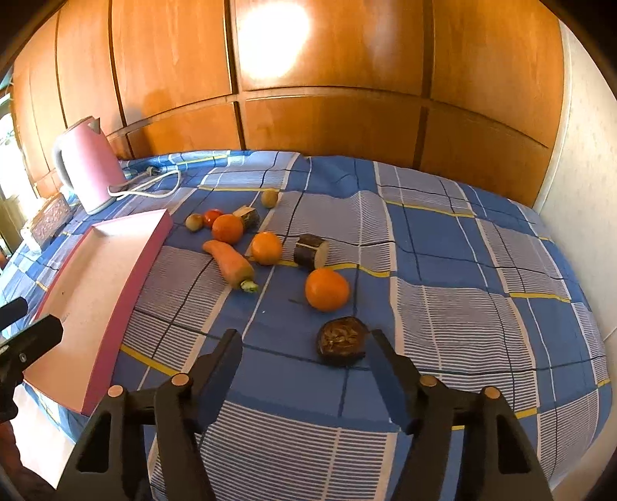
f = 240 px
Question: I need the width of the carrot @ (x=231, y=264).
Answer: 3.1 cm

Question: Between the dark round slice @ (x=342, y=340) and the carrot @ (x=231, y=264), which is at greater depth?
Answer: The carrot

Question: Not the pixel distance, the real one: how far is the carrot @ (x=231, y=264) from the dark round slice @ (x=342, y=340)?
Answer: 13.1 cm

